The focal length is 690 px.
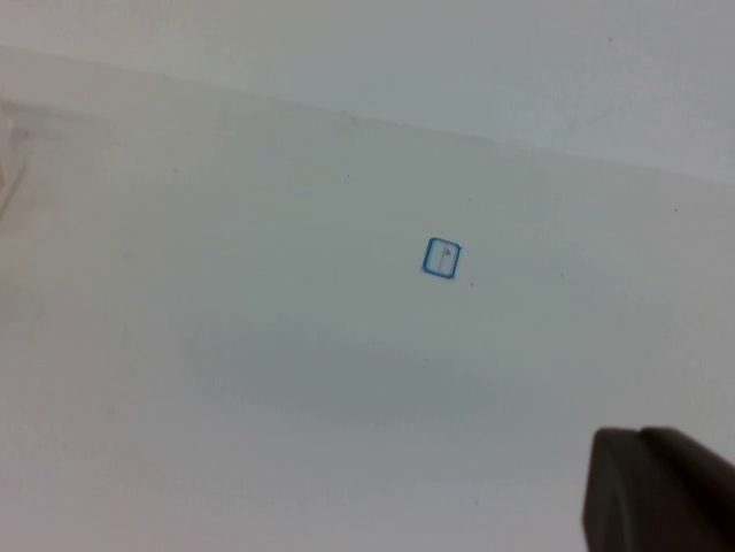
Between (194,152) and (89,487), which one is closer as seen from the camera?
(89,487)

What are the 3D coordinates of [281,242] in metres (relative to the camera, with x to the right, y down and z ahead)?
(-0.056, -0.031, 0.509)

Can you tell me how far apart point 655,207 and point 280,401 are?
1.229ft

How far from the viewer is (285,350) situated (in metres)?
0.455

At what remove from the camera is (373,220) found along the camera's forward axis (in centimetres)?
53.8

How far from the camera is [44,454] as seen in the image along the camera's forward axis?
388 mm

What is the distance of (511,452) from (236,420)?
0.173 metres

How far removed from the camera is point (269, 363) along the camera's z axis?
44.7 centimetres

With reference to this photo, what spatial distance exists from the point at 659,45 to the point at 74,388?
1.559 ft

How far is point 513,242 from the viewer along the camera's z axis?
1.800ft

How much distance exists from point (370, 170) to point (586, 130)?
0.614 feet

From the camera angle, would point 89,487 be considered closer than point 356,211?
Yes

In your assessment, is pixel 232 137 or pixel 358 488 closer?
pixel 358 488

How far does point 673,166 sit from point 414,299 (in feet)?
0.936

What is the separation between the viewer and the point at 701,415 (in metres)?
0.482

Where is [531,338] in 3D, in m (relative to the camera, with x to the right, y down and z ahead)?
(0.123, 0.039, 0.495)

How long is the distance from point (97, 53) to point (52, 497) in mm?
368

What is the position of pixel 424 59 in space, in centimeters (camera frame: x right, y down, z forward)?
(5.2, -17.8, 55.1)

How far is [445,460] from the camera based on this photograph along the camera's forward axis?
0.428 meters

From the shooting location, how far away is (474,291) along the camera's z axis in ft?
1.680

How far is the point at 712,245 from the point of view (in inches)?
23.11
